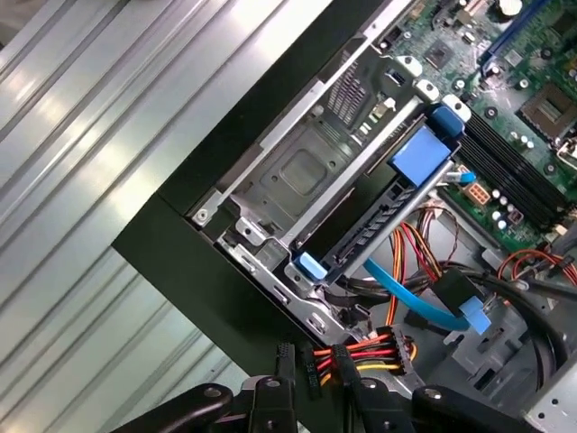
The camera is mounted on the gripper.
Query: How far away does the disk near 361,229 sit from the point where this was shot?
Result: 19.3 cm
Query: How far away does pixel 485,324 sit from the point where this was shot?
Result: 15.6 cm
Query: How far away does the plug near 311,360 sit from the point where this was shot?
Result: 16.5 cm
